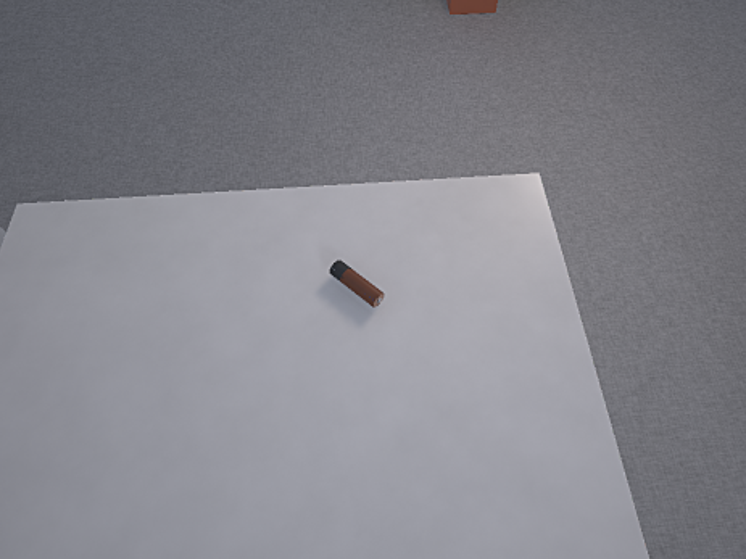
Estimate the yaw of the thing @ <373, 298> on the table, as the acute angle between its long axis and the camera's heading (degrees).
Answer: 44°
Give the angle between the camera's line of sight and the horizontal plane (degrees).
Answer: 60°
